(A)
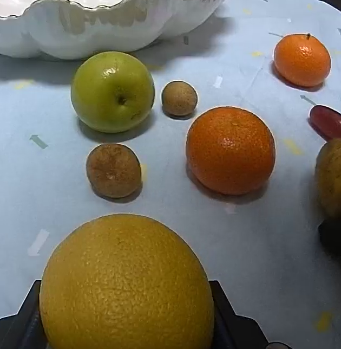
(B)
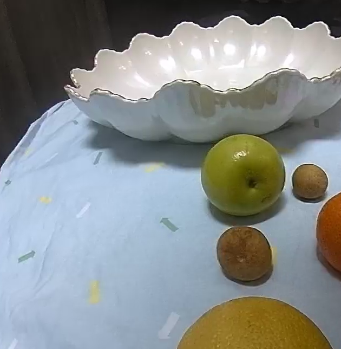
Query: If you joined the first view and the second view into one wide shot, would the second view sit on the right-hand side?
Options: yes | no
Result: no
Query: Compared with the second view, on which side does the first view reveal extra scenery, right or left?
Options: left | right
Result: right
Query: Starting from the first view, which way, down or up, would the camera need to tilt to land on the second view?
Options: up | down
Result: up
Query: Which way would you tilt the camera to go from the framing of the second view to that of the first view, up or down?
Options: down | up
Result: down
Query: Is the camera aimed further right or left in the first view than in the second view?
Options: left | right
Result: right
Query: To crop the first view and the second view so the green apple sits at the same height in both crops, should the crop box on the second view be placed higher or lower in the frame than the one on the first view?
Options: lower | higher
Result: lower
